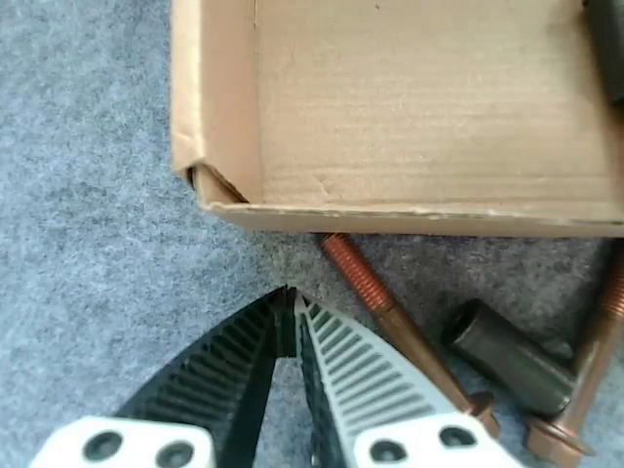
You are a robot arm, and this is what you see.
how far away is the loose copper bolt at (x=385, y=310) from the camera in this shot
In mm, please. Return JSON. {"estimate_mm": 127}
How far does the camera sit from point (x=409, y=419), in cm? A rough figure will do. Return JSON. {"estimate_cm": 8}
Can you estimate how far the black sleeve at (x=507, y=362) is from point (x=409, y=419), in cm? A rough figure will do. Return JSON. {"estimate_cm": 6}
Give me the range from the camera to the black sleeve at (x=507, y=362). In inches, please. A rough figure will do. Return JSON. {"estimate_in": 5}
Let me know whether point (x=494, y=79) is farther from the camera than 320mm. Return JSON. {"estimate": false}
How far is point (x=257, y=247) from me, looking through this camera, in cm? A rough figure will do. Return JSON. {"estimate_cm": 14}
